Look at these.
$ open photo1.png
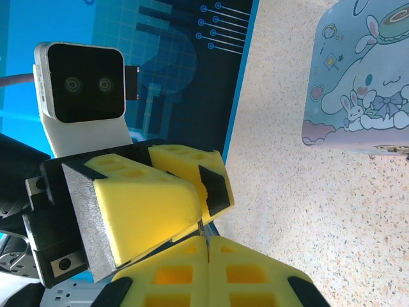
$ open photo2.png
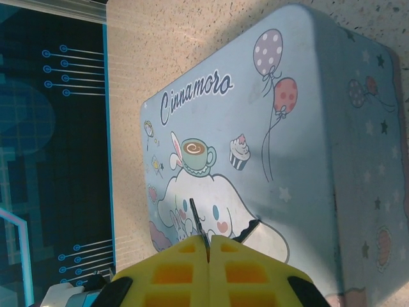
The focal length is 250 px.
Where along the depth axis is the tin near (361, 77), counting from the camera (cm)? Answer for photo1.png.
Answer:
18.1
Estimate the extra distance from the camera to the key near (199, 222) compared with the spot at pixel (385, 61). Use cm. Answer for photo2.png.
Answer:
3.2
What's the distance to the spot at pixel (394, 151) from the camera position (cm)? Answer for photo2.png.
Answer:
11.2
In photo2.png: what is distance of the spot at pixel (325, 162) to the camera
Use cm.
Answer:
7.9
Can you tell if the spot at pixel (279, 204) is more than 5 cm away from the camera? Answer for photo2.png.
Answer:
yes
